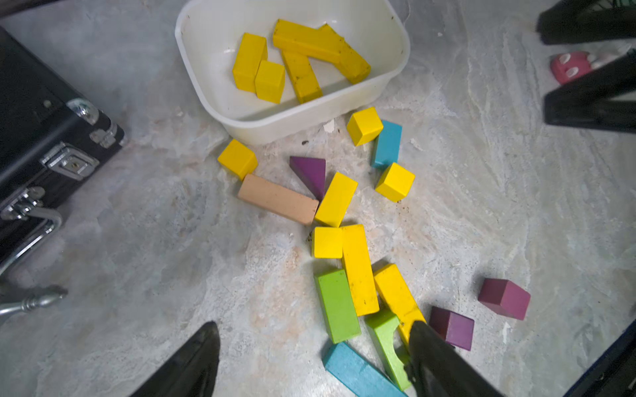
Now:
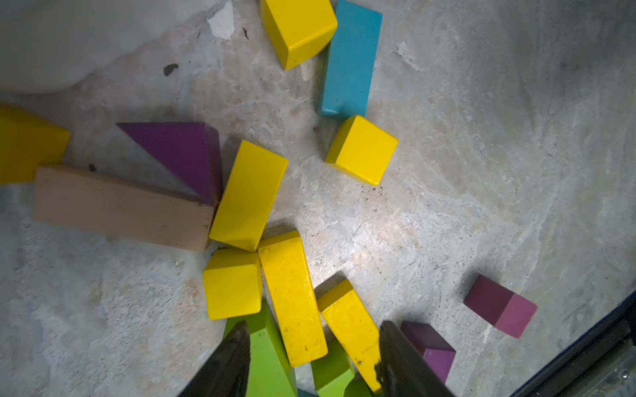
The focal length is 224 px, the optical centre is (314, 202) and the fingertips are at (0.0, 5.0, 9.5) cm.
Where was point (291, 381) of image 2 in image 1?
[356, 320]
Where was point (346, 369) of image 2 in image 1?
[393, 317]
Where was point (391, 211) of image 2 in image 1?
[415, 222]
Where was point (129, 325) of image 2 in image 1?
[256, 270]
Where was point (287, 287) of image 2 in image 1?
[354, 254]
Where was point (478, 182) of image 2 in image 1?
[469, 212]
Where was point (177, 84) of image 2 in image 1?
[306, 148]
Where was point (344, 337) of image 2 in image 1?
[390, 299]
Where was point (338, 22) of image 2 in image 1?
[383, 126]
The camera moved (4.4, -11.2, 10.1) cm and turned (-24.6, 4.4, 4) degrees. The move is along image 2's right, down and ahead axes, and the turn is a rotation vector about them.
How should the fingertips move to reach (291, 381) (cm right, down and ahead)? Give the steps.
Match in image 1: (356, 320)
Lens distortion: small
Corrected for the turn = (356, 320) rotated by (24.6, -4.4, -4) degrees = (339, 212)
Shift in y = 212 - 381 = -169 px
Pixels from centre = 212 - 202 = 10 px
Depth = (focal length * move down - pixels from centre * move ahead) / shift = (224 * (-11.2) - 10 * 10.1) / (-169) = (-2508.8 - 101) / (-169) = -2609.8 / (-169) = 15.4 cm
Right of the camera ~ -1.6 cm
Down from the camera ~ 11.6 cm
From the fingertips = (right, down, depth) - fingertips = (-1.6, 11.6, 15.4) - (0.0, 5.0, 9.5) = (-1.6, 6.6, 5.9) cm
Between the fingers? no
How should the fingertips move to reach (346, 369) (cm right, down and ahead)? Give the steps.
Match in image 1: (393, 317)
Lens distortion: small
Corrected for the turn = (393, 317) rotated by (24.6, -4.4, -4) degrees = (371, 207)
Shift in y = 207 - 369 = -162 px
Pixels from centre = 207 - 202 = 5 px
Depth = (focal length * move down - pixels from centre * move ahead) / shift = (224 * (-11.2) - 5 * 10.1) / (-162) = (-2508.8 - 50.5) / (-162) = -2559.3 / (-162) = 15.8 cm
Right of the camera ~ 2.3 cm
Down from the camera ~ 11.1 cm
From the fingertips = (right, down, depth) - fingertips = (2.3, 11.1, 15.8) - (0.0, 5.0, 9.5) = (2.3, 6.1, 6.3) cm
Between the fingers? no
